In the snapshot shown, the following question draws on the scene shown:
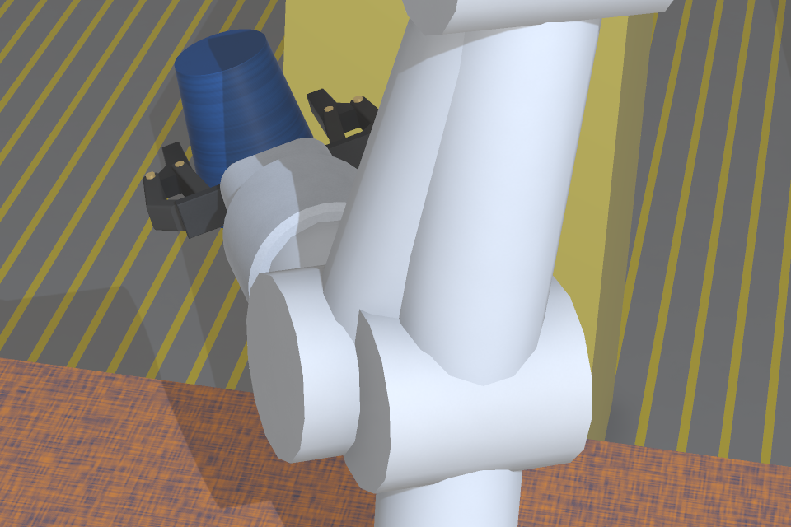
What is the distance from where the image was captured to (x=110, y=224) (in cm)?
283.6

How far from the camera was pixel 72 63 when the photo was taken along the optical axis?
3.177 meters

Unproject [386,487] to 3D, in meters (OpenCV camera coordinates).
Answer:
(-0.004, 0.088, 1.059)

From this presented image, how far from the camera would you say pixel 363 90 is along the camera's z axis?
2044 mm

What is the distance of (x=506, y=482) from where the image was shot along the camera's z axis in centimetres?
108.1

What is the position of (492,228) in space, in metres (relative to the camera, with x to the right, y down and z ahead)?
(0.036, -0.013, 0.996)

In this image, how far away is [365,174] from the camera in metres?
1.024

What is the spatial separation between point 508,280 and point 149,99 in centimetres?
212.5

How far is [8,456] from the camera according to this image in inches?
50.13

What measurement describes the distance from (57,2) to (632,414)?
1110 mm

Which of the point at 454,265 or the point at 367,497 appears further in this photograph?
the point at 367,497

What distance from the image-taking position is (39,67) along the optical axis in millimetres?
3163

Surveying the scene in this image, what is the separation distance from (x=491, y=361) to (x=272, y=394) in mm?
109

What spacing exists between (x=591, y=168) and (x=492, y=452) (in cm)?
99.9

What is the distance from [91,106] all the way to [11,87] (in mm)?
105

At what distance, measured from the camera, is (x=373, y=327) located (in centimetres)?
104.3

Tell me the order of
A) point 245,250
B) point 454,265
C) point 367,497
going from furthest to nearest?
1. point 367,497
2. point 245,250
3. point 454,265

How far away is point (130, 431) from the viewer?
1.298 meters

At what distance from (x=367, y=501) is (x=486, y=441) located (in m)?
0.213

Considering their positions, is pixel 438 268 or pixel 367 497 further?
pixel 367 497

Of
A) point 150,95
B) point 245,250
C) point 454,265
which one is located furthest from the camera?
point 150,95

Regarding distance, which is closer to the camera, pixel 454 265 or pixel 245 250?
pixel 454 265

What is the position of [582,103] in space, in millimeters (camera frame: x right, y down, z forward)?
(68, -58, 980)
